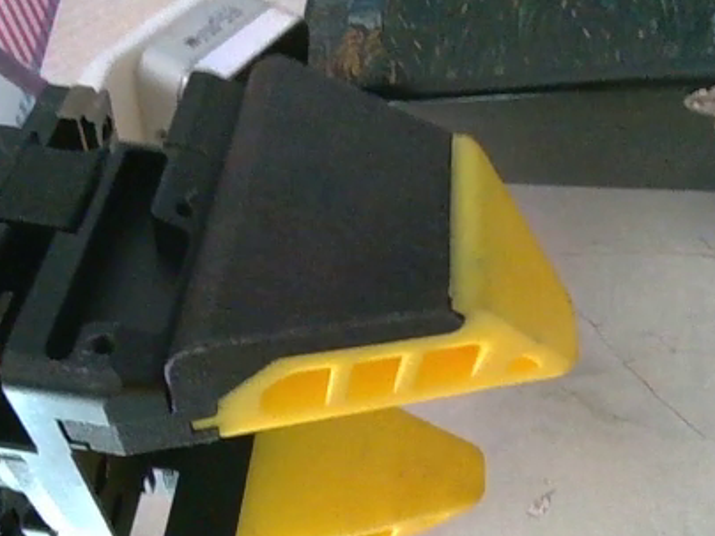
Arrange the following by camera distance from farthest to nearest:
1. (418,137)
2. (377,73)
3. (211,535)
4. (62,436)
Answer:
1. (377,73)
2. (211,535)
3. (418,137)
4. (62,436)

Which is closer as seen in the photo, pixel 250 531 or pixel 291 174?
pixel 291 174

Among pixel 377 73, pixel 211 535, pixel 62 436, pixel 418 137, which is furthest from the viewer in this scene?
pixel 377 73

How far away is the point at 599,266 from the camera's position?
0.224 m

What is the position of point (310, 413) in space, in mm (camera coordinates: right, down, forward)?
(-7, 22, 103)

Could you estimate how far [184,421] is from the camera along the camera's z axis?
0.091 metres

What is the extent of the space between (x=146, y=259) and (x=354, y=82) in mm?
103

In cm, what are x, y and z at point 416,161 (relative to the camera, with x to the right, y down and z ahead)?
(0.9, -1.6, 10.7)

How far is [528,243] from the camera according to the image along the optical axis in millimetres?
114

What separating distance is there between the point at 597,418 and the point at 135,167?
16.3 cm

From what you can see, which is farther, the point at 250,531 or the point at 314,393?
the point at 250,531

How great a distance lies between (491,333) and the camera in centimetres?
9.6

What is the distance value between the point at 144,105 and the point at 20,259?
0.076 metres

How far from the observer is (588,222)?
0.752 feet

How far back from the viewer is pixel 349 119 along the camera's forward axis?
0.110 metres

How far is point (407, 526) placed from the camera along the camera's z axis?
0.525 ft

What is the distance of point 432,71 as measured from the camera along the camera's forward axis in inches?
6.72

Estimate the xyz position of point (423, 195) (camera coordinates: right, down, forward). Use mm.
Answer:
(10, -10, 103)

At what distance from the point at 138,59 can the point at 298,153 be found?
76 mm

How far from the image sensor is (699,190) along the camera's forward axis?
0.682 ft

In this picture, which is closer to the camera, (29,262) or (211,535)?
(29,262)

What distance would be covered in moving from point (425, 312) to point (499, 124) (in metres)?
0.101

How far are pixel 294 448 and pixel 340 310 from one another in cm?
8.5
